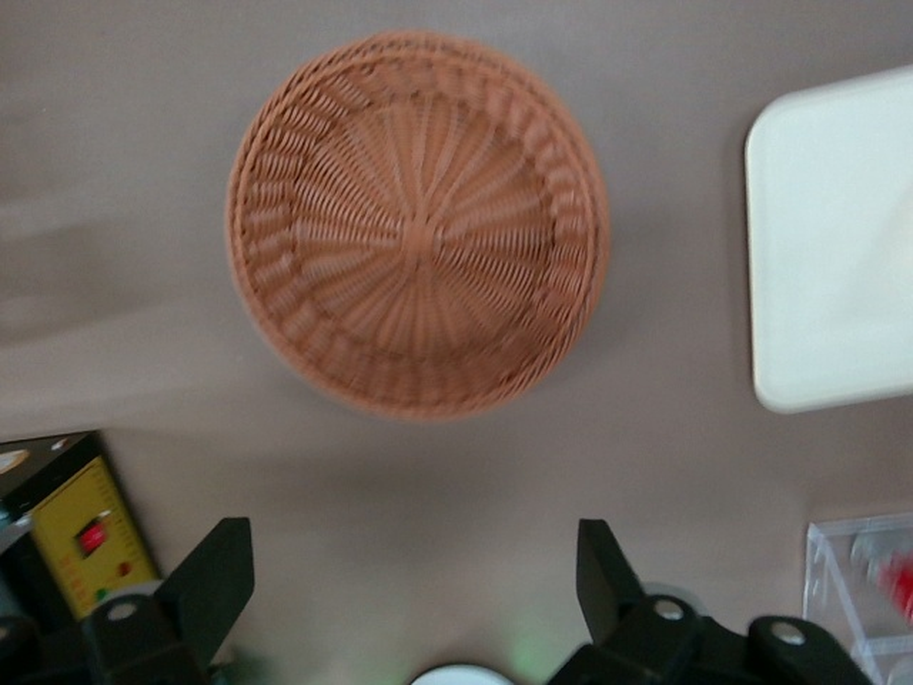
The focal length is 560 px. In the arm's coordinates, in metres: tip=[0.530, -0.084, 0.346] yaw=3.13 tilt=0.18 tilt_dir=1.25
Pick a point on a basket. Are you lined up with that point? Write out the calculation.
Basket: at (420, 203)
Spot straight below the gripper: (464, 283)
Offset right in the image ≈ -0.036 m
Offset up in the image ≈ 0.068 m
Image right, in the arm's axes = (cos(yaw), sin(yaw)) = (cos(3.13), sin(3.13)) = (-1.000, 0.012)
Image up, in the arm's axes = (-sin(yaw), cos(yaw)) = (-0.012, -1.000)
Move = offset right * image right + offset up * image up = -0.036 * (-1.000, 0.012) + 0.068 * (-0.012, -1.000) = (0.035, -0.068) m
Target = tip + move = (0.530, -0.084) + (0.035, -0.068) = (0.565, -0.152) m
Distance to move = sqrt(0.035^2 + (-0.068)^2) = 0.076 m
Lined up (within 0.02 m)? 0.076 >= 0.02, so no
